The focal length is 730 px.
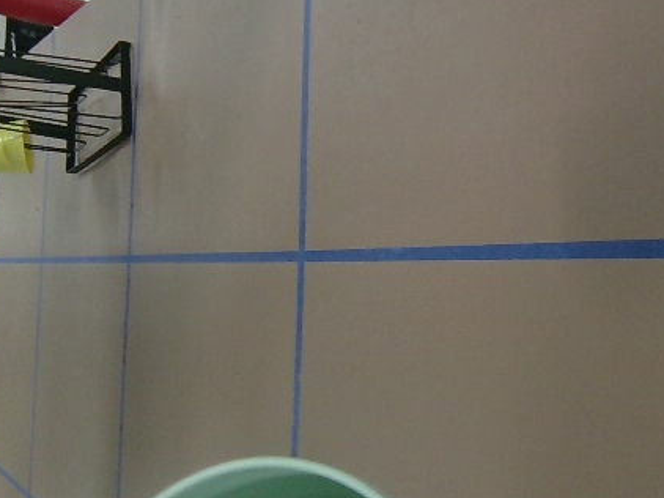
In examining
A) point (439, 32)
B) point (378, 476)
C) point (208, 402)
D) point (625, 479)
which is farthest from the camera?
point (208, 402)

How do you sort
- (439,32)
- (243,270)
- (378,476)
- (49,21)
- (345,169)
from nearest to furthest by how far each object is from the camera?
(439,32) < (378,476) < (345,169) < (243,270) < (49,21)

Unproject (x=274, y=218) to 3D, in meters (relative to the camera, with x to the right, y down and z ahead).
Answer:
(-0.052, -0.028, 0.665)

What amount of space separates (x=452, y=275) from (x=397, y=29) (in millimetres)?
191

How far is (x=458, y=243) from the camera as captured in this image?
0.47 metres

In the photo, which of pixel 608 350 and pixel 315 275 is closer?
pixel 608 350

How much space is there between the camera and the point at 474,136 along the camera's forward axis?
468 millimetres

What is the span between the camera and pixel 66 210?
3.874 ft

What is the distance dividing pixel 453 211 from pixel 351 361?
0.510 feet

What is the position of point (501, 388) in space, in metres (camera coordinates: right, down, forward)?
(0.104, 0.086, 0.442)

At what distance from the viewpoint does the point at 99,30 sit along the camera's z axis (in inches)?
42.74

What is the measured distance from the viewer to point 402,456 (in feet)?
1.69

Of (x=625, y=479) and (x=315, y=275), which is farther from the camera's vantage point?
(x=315, y=275)

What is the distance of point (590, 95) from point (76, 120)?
930 millimetres

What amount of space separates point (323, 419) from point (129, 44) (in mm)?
626

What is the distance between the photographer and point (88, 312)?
106.8cm

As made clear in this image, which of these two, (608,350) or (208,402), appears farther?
(208,402)

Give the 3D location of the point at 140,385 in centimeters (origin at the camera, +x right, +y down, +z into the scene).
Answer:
(-23.2, 16.6, 90.6)

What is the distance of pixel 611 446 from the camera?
1.244 ft

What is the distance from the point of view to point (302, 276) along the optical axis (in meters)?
0.63

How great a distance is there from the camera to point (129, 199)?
96.2 centimetres

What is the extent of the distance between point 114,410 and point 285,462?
0.84m

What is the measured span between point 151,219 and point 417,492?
528mm
